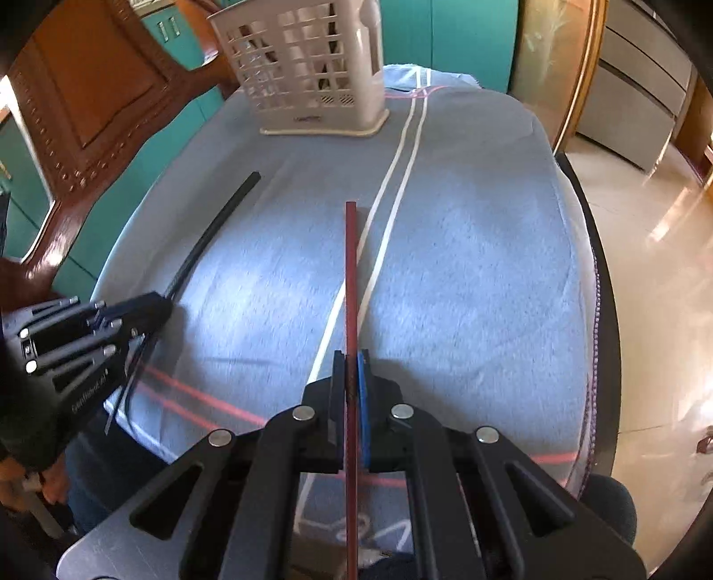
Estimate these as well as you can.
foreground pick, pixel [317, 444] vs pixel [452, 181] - Pixel [317, 444]
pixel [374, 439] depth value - 6.9 centimeters
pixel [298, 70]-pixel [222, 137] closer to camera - Pixel [298, 70]
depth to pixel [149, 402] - 12.9 centimeters
